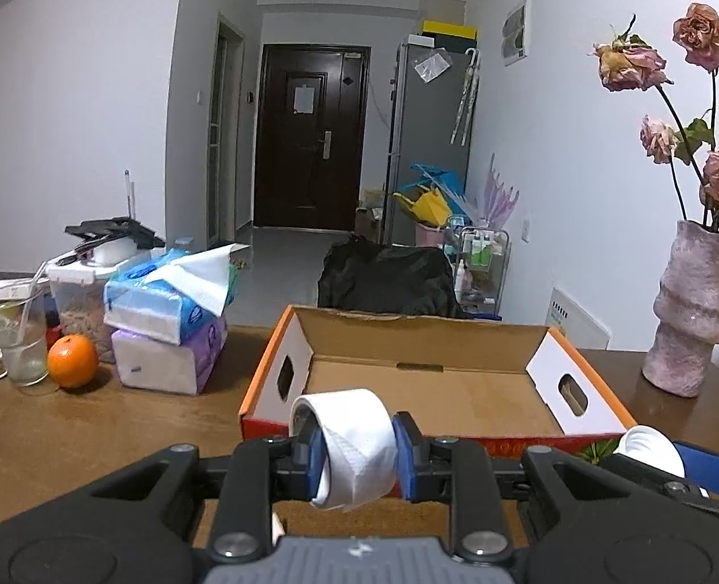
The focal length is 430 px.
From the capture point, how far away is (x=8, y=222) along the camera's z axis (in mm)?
2388

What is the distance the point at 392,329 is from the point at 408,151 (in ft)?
8.468

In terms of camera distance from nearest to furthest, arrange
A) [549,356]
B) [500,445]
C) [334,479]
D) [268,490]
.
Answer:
[268,490], [334,479], [500,445], [549,356]

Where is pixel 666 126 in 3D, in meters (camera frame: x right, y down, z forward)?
(0.415, -0.233, 0.437)

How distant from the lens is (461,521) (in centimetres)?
6.4

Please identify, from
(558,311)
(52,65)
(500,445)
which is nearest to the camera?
(500,445)

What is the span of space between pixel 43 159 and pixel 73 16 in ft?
3.445

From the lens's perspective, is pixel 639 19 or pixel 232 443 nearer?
pixel 232 443

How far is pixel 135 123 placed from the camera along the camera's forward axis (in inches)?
89.94

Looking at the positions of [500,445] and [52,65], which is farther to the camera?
[52,65]

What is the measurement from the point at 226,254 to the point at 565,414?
1.316ft

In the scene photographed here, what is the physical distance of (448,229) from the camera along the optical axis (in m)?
2.195

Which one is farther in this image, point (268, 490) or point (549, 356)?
point (549, 356)

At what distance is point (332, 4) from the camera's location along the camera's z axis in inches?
147.32

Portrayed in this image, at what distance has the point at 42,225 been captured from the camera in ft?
7.945

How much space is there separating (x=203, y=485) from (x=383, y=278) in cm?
148.0

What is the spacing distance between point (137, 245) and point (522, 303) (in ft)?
5.408

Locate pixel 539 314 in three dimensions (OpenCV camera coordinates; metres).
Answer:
(0.717, 0.083, 1.590)

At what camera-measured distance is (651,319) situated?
89.6cm

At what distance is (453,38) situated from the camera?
265.5 centimetres

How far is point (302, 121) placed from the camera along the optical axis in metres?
4.369

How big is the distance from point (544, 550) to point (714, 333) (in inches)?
22.76

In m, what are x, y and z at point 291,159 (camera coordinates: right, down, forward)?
(-0.746, -1.462, 4.504)
